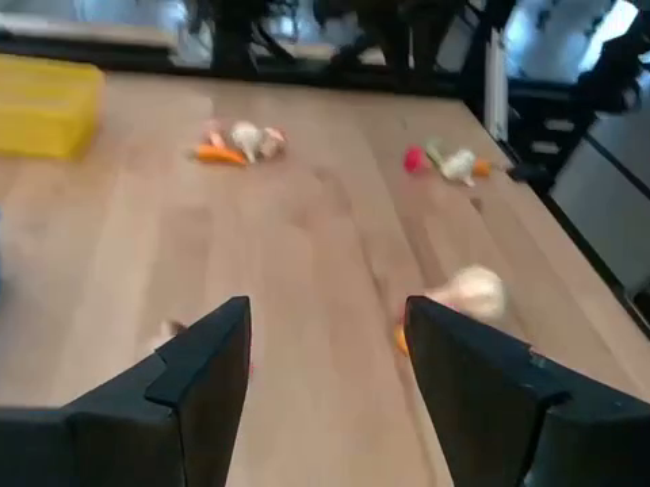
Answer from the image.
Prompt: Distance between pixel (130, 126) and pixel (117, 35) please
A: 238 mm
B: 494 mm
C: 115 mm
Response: A

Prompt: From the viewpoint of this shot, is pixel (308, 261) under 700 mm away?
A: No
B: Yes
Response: B

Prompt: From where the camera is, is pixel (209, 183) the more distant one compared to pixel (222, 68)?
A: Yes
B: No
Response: B

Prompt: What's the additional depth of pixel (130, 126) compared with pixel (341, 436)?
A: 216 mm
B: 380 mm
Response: A

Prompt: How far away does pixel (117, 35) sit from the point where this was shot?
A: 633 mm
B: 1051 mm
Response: A

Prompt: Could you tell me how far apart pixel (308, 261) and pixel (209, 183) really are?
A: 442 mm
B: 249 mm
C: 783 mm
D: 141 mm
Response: D

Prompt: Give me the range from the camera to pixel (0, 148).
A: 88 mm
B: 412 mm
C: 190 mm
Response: B

